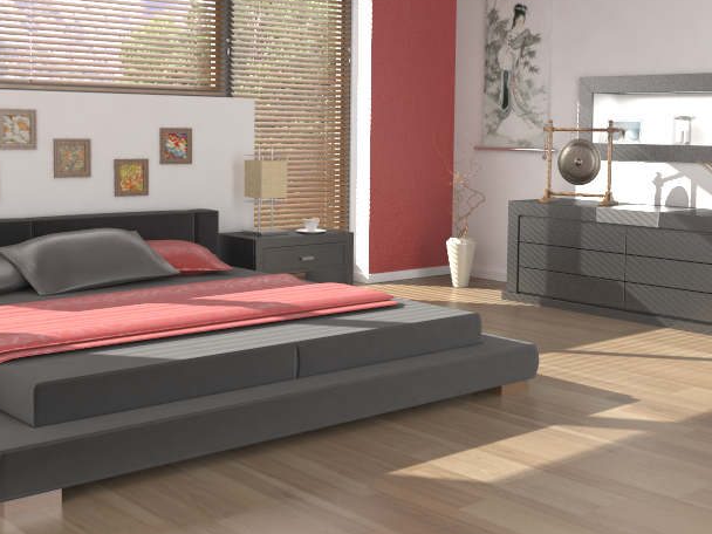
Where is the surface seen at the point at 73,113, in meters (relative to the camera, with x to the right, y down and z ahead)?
(-1.46, -0.80, 5.35)

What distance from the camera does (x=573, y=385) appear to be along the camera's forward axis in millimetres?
4245

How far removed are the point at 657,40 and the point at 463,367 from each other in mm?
3088

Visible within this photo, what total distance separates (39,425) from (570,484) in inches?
60.5

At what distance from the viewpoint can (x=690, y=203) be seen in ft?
19.6

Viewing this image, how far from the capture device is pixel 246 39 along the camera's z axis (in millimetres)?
6313

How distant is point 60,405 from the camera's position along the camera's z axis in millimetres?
2995

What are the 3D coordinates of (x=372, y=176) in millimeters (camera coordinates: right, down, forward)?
(113, -605, 6883)

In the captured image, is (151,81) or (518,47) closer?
(151,81)

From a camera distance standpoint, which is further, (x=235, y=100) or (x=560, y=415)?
(x=235, y=100)

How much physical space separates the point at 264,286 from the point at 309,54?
2540 mm

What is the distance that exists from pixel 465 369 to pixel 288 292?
32.9 inches

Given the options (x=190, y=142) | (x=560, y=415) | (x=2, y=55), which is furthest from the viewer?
(x=190, y=142)

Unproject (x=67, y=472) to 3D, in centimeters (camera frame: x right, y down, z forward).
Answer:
(-78, 55, 286)

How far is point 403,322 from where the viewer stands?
12.8 feet

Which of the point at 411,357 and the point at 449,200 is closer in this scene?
the point at 411,357

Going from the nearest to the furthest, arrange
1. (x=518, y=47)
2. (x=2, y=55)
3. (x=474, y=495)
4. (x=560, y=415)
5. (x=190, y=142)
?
(x=474, y=495) → (x=560, y=415) → (x=2, y=55) → (x=190, y=142) → (x=518, y=47)

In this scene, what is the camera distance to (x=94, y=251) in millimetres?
4683

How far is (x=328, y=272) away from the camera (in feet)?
20.5

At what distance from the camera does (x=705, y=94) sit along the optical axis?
6.10m

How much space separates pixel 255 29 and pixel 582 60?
81.1 inches

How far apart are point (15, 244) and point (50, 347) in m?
1.88

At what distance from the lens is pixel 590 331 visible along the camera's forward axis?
5.37 m
